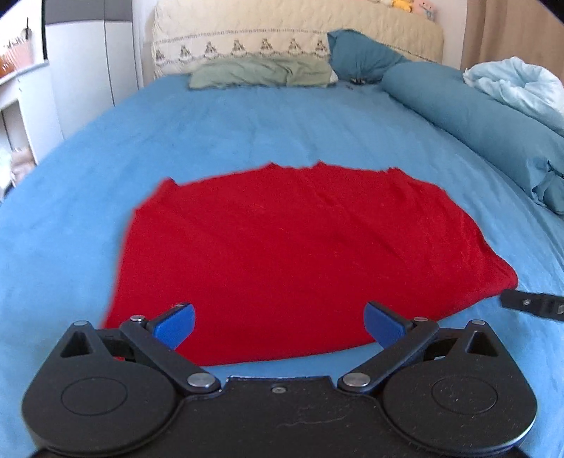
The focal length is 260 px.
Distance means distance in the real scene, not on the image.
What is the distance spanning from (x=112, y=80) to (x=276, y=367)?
146.0 cm

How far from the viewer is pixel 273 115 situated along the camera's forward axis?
0.622 meters

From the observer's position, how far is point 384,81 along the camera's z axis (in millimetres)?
916

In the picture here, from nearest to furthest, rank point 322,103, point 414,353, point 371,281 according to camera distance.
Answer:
1. point 414,353
2. point 371,281
3. point 322,103

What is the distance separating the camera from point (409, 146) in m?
0.511

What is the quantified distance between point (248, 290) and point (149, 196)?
219mm

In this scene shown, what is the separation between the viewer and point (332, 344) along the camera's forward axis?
0.192 meters

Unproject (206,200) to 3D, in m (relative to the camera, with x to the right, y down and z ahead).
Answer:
(-0.094, -0.057, 0.327)

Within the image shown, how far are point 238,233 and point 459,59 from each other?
166.8cm

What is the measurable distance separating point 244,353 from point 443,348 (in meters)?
0.144

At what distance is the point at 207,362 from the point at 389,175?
0.384 m

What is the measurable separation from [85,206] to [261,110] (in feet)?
1.707

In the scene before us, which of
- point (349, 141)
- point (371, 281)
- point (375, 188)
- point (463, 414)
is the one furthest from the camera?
point (349, 141)

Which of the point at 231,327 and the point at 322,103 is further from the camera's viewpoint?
the point at 322,103

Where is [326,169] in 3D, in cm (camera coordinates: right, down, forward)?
(7.5, -11.8, 40.0)

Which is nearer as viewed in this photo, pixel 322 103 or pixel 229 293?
pixel 229 293

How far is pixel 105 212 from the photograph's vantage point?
12.15 inches

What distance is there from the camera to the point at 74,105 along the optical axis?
68.3 cm

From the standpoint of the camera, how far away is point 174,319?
11.2 cm

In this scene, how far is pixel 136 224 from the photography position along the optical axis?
0.950ft

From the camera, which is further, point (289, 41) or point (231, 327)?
point (289, 41)

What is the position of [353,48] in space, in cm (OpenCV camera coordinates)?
(38.2, -102.1, 104.0)

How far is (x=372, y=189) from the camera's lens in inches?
14.20
